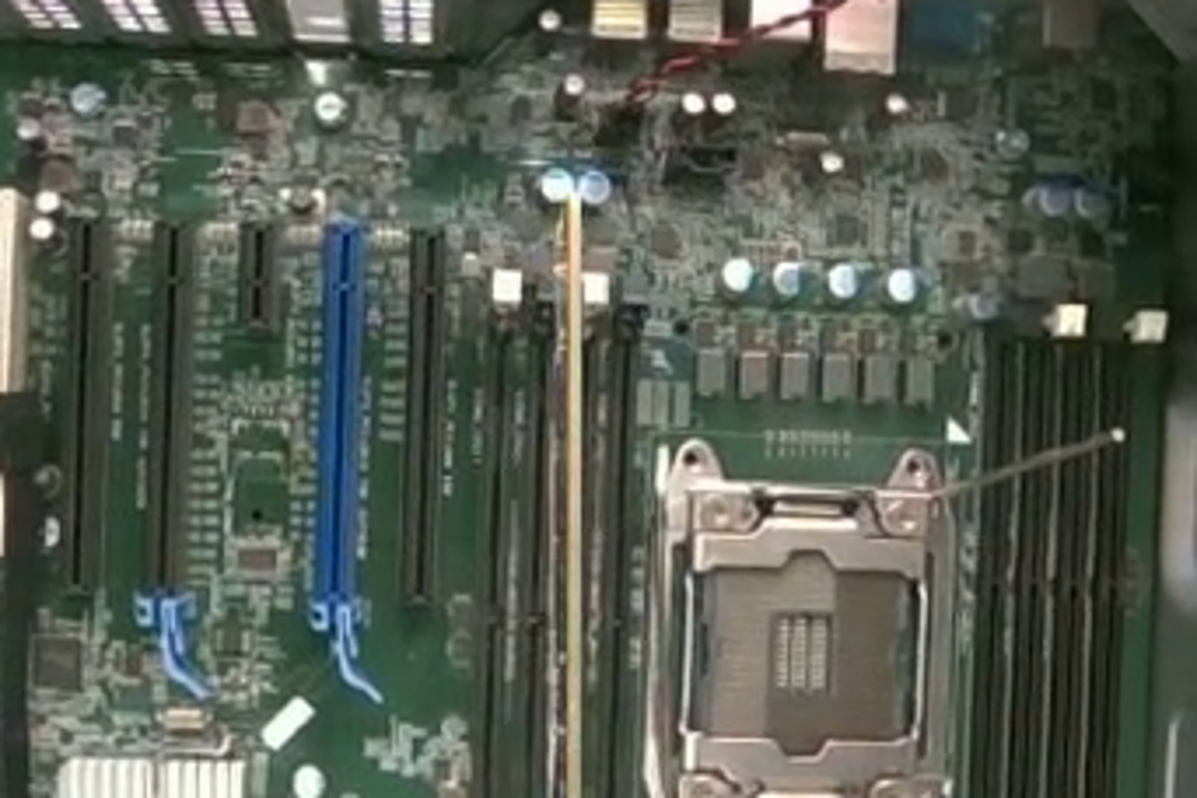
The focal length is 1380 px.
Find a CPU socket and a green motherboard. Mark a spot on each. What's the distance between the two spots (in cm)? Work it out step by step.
CPU socket: at (803, 600), depth ~ 34.1 cm
Green motherboard: at (274, 302), depth ~ 32.8 cm
Difference in the image plane ~ 14.7 cm
Depth difference = 34.1 - 32.8 = 1.3 cm
Distance = sqrt(difference in the image plane**2 + depth difference**2) = sqrt(14.7**2 + 1.3**2) = 14.8 cm
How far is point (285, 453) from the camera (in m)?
0.337
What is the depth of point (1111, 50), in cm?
34.7
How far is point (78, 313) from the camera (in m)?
0.326
